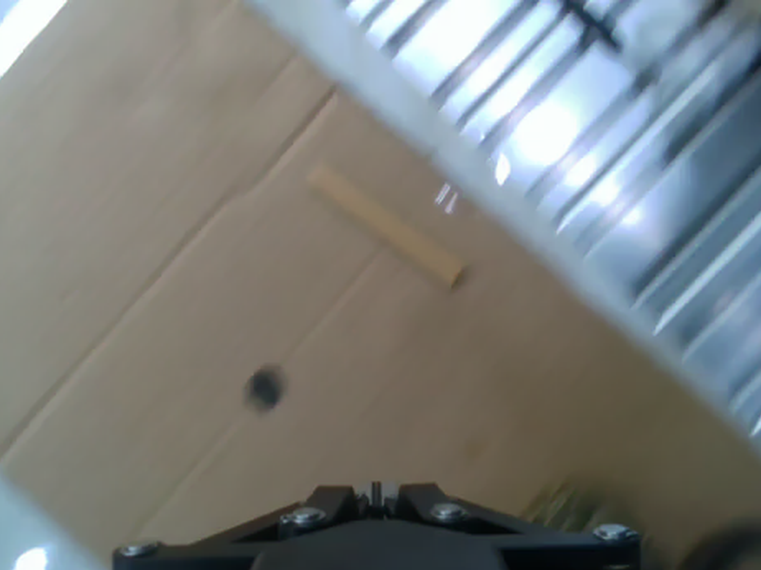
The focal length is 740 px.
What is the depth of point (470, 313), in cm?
42.5
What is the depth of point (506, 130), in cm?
43.7
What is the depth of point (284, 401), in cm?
42.3
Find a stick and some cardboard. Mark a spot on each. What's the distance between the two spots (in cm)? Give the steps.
Stick: at (386, 226), depth ≈ 42.6 cm
Cardboard: at (155, 247), depth ≈ 42.4 cm
Difference in the image plane ≈ 13.2 cm
Depth difference = 42.6 - 42.4 = 0.2 cm
Total distance = sqrt(difference in the image plane^2 + depth difference^2) = sqrt(13.2^2 + 0.2^2) = 13.2 cm
